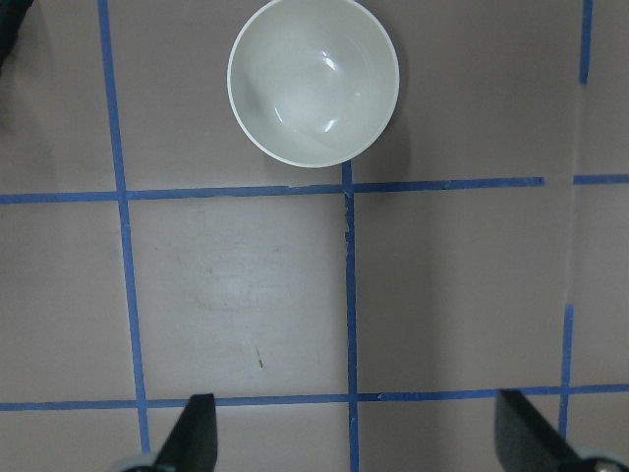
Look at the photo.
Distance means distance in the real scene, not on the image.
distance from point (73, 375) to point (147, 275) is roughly 147 millimeters
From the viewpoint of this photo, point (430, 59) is 459 millimeters away.
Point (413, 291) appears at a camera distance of 496 millimeters.
